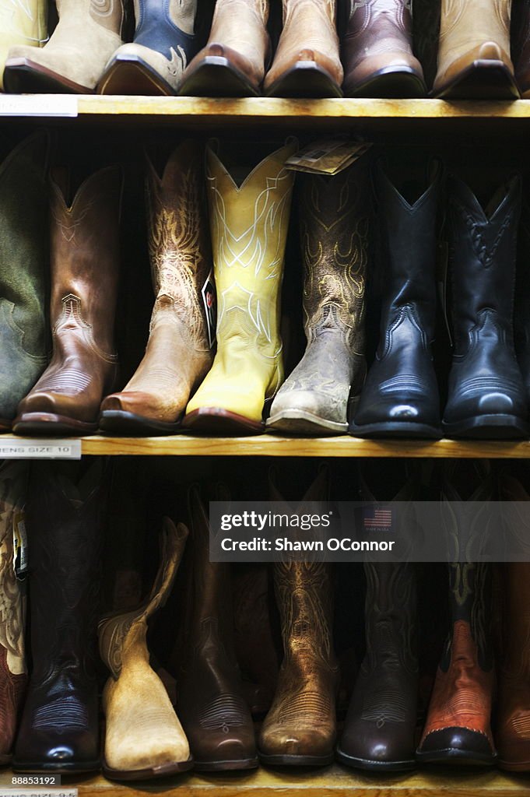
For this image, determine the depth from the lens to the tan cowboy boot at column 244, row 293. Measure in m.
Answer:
1.459 m
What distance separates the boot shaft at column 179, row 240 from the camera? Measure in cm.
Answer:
148.9 cm
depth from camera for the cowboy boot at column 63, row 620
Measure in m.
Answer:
1.438 m
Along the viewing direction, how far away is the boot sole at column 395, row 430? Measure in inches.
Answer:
52.2 in
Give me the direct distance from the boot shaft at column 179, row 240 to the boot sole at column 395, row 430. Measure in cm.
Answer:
37.0 cm
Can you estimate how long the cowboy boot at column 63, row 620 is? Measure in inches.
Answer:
14.0 in
